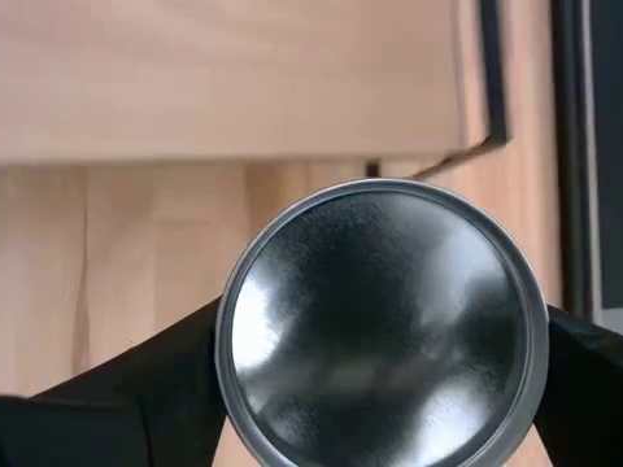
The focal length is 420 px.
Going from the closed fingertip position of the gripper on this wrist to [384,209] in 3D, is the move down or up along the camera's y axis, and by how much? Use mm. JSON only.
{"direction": "up", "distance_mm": 24}

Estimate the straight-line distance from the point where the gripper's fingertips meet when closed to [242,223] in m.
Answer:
0.23

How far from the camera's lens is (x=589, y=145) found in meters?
0.36

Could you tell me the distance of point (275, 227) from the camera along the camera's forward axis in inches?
3.52

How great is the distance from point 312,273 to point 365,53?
0.470 feet

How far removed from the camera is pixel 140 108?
182 millimetres

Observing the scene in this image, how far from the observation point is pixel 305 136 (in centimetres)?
19.2

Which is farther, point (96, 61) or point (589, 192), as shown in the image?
point (589, 192)

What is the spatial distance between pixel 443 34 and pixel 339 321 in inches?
6.78

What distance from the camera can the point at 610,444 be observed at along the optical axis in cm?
6.6

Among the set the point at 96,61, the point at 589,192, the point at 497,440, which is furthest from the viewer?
the point at 589,192

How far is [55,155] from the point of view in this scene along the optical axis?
176 millimetres

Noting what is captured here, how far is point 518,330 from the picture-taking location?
8.6 centimetres

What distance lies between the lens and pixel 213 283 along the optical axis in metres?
0.32

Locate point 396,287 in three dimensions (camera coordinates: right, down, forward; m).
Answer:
(0.018, 0.012, 0.089)

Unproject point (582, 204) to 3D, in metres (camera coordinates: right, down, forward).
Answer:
(0.236, -0.026, 0.351)

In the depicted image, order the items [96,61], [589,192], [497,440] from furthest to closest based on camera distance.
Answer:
[589,192], [96,61], [497,440]

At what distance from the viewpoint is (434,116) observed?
0.654ft

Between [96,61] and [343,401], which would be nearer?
[343,401]

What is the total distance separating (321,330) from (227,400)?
0.91 inches

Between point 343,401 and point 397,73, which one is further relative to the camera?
point 397,73

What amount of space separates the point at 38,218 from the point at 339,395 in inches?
11.86

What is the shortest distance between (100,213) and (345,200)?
0.28 metres

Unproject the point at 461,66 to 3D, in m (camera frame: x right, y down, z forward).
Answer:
(0.074, -0.082, 0.202)

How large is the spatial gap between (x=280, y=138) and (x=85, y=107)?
81 millimetres

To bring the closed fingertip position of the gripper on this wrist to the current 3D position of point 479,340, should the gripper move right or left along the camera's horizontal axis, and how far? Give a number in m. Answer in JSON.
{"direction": "right", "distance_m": 0.018}

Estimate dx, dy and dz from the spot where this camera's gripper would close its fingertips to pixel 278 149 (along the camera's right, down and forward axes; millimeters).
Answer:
(-32, -57, 82)
